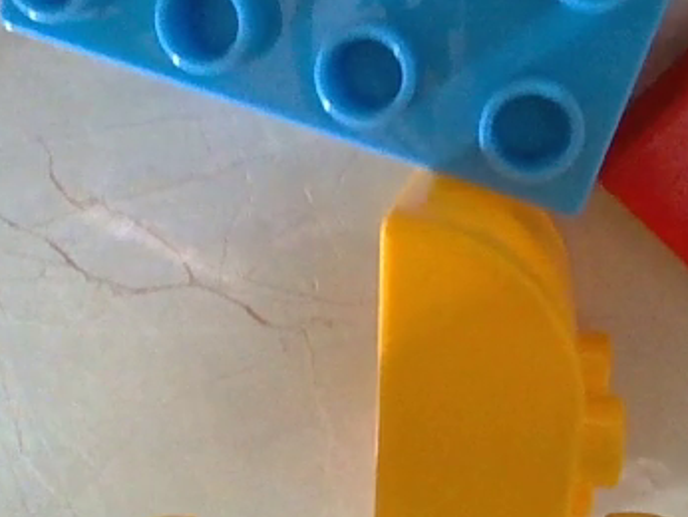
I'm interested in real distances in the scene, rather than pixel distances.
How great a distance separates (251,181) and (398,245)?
0.04 m

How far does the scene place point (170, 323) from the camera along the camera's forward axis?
4.41 inches

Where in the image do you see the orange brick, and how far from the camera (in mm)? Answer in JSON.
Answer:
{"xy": [466, 458], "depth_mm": 78}

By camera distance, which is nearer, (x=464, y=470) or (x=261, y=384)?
(x=464, y=470)

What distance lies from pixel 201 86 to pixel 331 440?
0.06 metres

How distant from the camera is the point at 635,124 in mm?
80

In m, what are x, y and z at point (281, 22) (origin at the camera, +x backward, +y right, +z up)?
(-0.073, -0.006, 0.022)

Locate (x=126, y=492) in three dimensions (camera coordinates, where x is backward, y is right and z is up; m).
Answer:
(-0.124, -0.034, -0.037)

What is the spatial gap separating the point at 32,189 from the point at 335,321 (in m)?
0.05

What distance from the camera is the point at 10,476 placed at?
0.13 meters

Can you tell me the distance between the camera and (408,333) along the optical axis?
0.07m

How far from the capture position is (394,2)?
71 millimetres

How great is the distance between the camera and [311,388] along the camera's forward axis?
111mm

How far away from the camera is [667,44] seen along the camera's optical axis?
85 mm

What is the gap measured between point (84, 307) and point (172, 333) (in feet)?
0.04

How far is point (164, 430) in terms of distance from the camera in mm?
118

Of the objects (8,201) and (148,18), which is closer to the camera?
(148,18)

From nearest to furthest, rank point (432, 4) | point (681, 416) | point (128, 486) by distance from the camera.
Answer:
point (432, 4) → point (681, 416) → point (128, 486)
